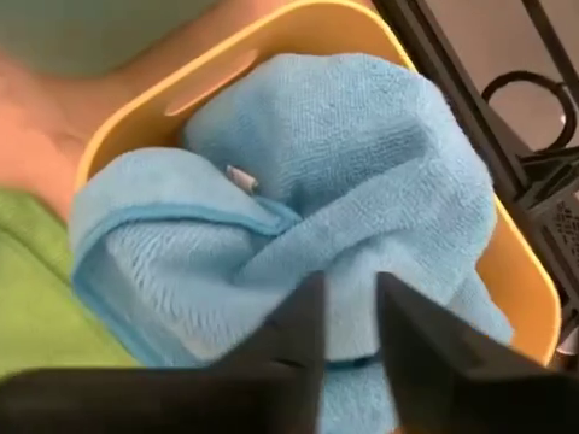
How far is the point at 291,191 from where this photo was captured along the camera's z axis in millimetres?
144

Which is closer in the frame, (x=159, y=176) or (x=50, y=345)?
(x=159, y=176)

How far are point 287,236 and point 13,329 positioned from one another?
0.497 ft

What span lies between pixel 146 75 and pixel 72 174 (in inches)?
2.48

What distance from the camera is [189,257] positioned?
0.405ft

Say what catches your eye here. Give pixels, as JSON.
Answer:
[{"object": "blue towel", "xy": [327, 206]}]

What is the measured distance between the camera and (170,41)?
0.215 m

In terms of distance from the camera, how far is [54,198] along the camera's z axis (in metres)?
0.198

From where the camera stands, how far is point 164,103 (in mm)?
145

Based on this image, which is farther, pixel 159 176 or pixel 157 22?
pixel 157 22

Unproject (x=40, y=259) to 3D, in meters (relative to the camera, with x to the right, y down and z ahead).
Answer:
(-0.119, 0.021, 0.195)

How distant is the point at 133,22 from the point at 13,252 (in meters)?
0.122

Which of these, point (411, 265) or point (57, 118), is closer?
point (411, 265)

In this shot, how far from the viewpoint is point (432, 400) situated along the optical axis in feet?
0.215

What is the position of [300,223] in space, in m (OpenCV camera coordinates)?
(0.004, 0.002, 0.128)

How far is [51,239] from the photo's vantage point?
197 mm

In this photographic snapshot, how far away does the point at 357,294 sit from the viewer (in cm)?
11.7

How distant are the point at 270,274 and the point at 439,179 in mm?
64
